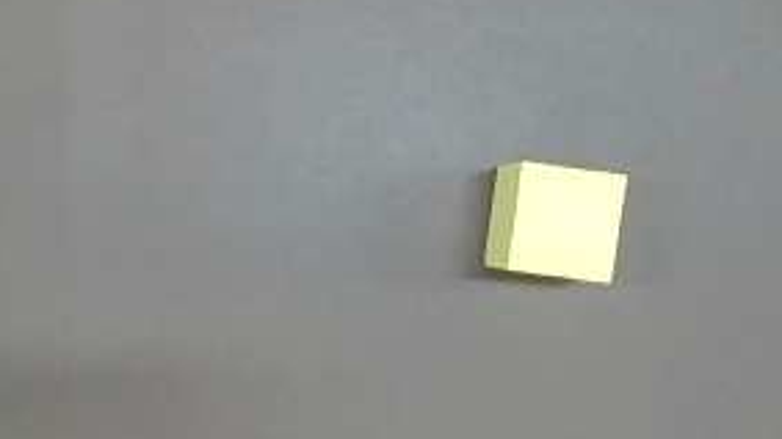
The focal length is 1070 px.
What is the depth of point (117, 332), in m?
0.657
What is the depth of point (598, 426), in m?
0.666
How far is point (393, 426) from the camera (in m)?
0.664
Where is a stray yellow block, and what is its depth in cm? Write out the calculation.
Pixel: (559, 216)
Edge pixels: (547, 274), (563, 168)
Size in pixels = √((563 - 547)² + (274 - 168)²) = 107 px
Actual size ≈ 6.0 cm
Depth = focal length · actual size / size in pixels = 1070 · 6.0 / 107 = 60.0 cm
